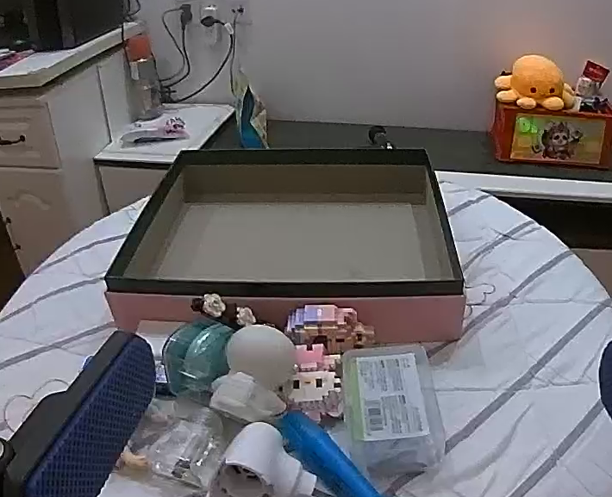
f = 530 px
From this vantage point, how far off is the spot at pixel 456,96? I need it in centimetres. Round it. 146 cm
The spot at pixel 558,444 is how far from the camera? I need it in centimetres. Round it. 31 cm
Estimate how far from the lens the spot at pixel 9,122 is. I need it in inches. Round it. 47 in
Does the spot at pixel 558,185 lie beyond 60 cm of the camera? Yes
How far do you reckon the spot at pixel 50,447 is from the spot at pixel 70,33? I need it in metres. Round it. 1.46 m
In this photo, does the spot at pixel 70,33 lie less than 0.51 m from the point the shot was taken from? No
